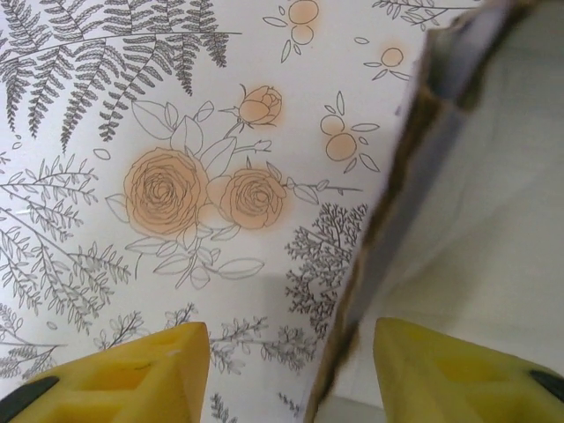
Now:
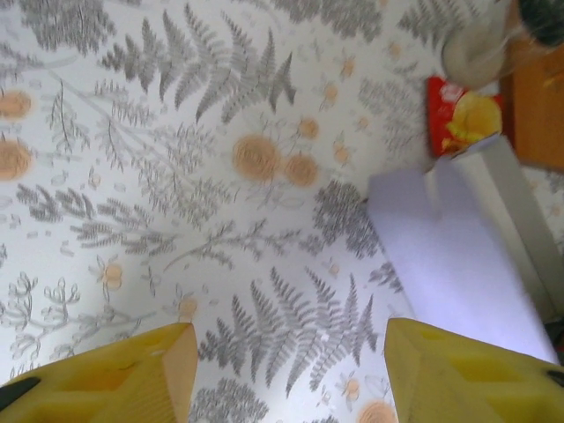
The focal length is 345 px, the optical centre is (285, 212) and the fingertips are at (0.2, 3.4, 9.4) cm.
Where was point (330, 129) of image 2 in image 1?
[308, 95]
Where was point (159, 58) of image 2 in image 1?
out of view
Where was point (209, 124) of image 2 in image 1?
[82, 150]
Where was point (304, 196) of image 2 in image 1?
[265, 251]
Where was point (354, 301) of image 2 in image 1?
out of view
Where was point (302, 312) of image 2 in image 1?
out of view
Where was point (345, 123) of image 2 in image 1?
[345, 73]
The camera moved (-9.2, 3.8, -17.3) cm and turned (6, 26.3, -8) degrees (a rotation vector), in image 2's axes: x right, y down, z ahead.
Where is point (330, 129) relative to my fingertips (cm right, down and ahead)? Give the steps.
In image 1: (308, 95)
Lens distortion: small
With the camera's turn undone = (308, 95) rotated by (-6, -26.3, 8) degrees = (159, 121)
Disparity in x = 159 - 330 = -171 px
Pixels from centre = 159 - 285 = -126 px
Depth = (focal length * move right - pixels from centre * move ahead) / disparity = (345 * (-9.2) - (-126) * (-17.3)) / (-171) = (-3174 - 2179.8) / (-171) = -5353.8 / (-171) = 31.3 cm
Right of the camera = (x - centre x) * depth / focal length = (330 - 285) * 31.3 / 345 = 4.1 cm
Down from the camera = (y - centre y) * depth / focal length = (129 - 212) * 31.3 / 345 = -7.5 cm
Offset = (right, down, depth) - fingertips = (4.1, -7.5, 31.3) - (0.2, 3.4, 9.4) = (3.9, -10.9, 21.9) cm
Between the fingers? no
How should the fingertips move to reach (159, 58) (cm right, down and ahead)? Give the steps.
In image 1: out of view, so can't triangulate
Depth ~ 27.2 cm
Right of the camera ~ -10.1 cm
Down from the camera ~ -12.2 cm
Offset = (right, down, depth) - fingertips = (-10.1, -12.2, 27.2) - (0.2, 3.4, 9.4) = (-10.3, -15.6, 17.8) cm
Between the fingers? no
